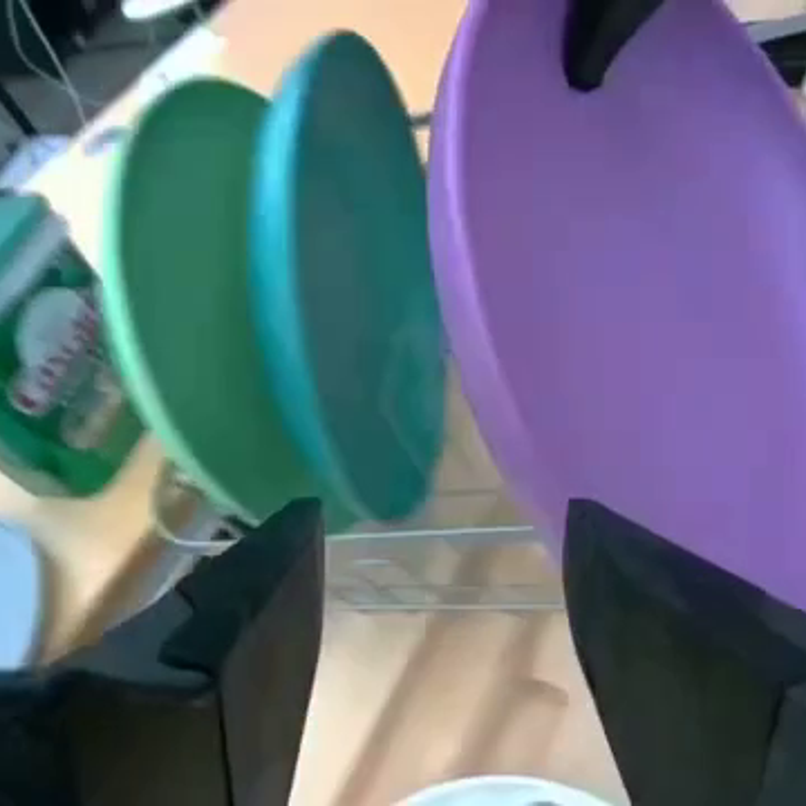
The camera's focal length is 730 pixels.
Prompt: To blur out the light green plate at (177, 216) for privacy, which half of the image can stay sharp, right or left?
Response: Right.

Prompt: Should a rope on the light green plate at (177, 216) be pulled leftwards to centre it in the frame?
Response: No.

